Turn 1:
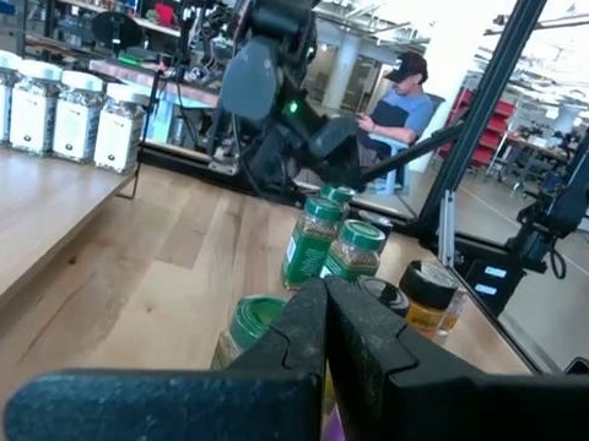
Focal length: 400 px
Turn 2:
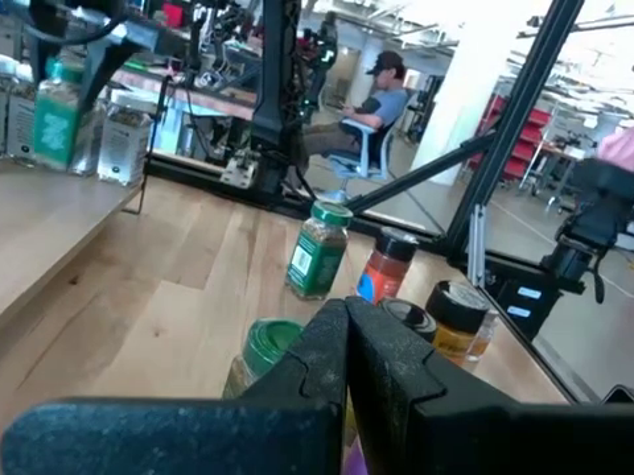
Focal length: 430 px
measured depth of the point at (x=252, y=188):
74.6 centimetres.
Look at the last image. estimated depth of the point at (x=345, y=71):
429.2 centimetres.
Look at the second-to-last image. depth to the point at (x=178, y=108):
222.4 centimetres.
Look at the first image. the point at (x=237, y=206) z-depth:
66.6 centimetres.
